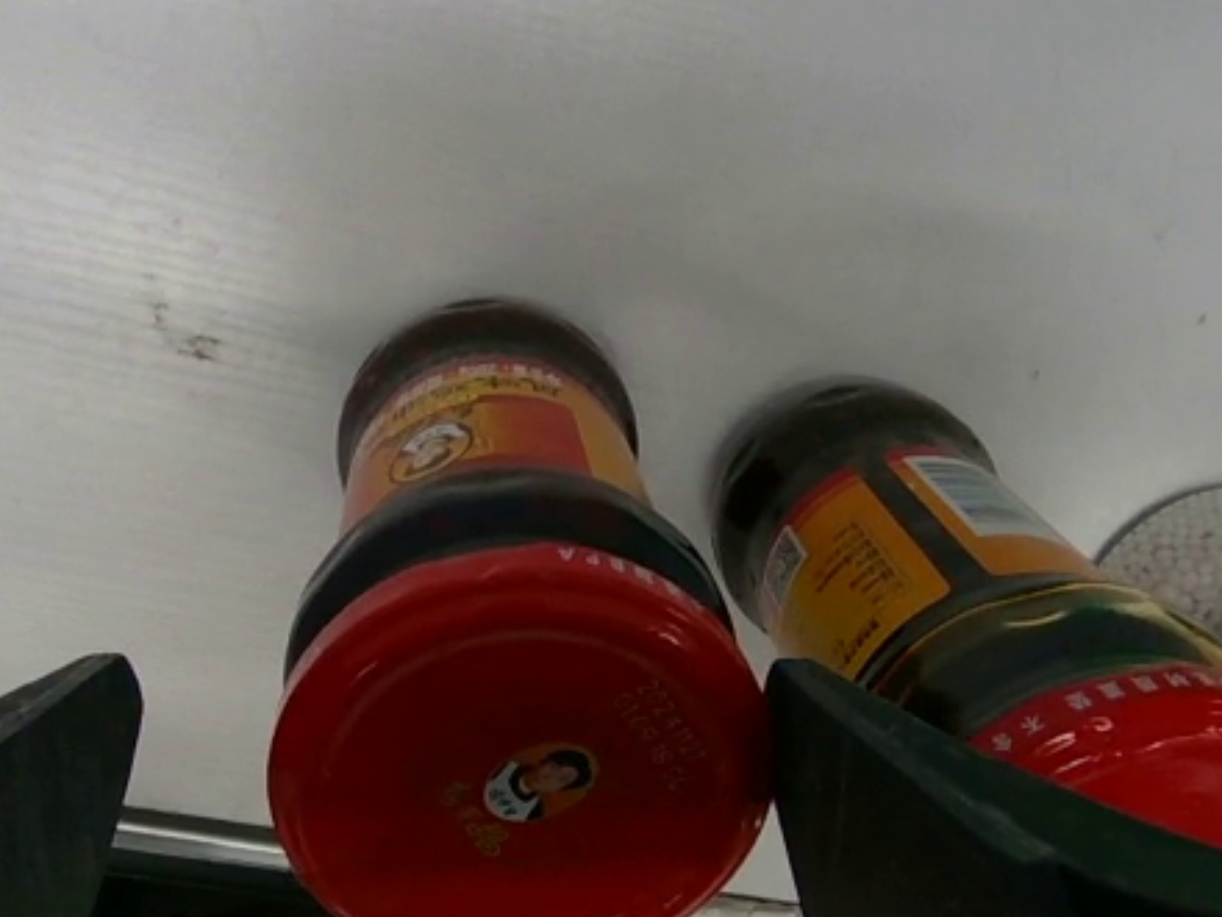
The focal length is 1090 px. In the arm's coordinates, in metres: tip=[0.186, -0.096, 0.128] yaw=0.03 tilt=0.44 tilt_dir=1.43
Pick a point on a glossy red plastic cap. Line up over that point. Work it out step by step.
Glossy red plastic cap: pixel (520, 759)
Spot straight below the gripper: (449, 676)
Gap right in the picture ~ 0.008 m
Gap up in the picture ~ 0.000 m
Picture right, in the arm's axes = (cos(yaw), sin(yaw)) = (cos(0.03), sin(0.03)) = (1.000, 0.030)
Picture up, in the arm's axes = (-sin(yaw), cos(yaw)) = (-0.030, 1.000)
Move = gap right * picture right + gap up * picture up = 0.008 * (1.000, 0.030) + 0.000 * (-0.030, 1.000) = (0.008, 0.000) m
New position = tip + move = (0.186, -0.096) + (0.008, 0.000) = (0.194, -0.096) m
Length of the move = sqrt(0.008**2 + 0.000**2) = 0.008 m
Lined up before moving (within 0.02 m)? 0.008 < 0.02, so yes
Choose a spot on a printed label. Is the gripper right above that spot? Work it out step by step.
Printed label: pixel (495, 440)
Spot straight below the gripper: (449, 676)
Gap right in the picture ~ 0.009 m
Gap up in the picture ~ 0.023 m
Picture right, in the arm's axes = (cos(yaw), sin(yaw)) = (cos(0.03), sin(0.03)) = (1.000, 0.030)
Picture up, in the arm's axes = (-sin(yaw), cos(yaw)) = (-0.030, 1.000)
Move = gap right * picture right + gap up * picture up = 0.009 * (1.000, 0.030) + 0.023 * (-0.030, 1.000) = (0.008, 0.023) m
New position = tip + move = (0.186, -0.096) + (0.008, 0.023) = (0.194, -0.073) m
Length of the move = sqrt(0.008**2 + 0.023**2) = 0.024 m
Lined up (within 0.02 m)? 0.024 >= 0.02, so no
